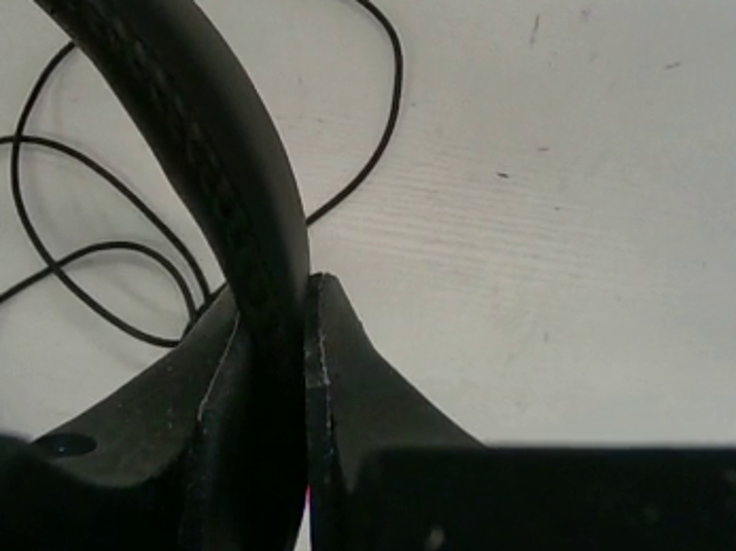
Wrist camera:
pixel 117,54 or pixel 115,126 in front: pixel 117,54
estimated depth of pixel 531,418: 37.1 centimetres
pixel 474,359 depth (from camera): 37.3 centimetres
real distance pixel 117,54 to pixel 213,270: 28.4 centimetres
